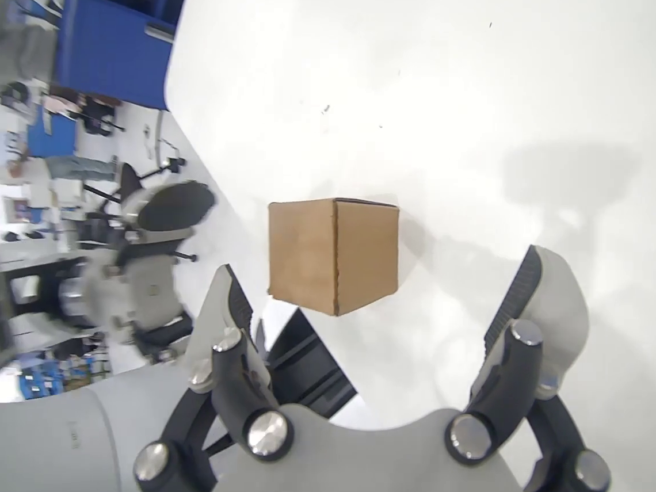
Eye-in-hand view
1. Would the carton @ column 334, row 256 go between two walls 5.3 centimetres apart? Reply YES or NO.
NO
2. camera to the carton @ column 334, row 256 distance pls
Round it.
19 centimetres
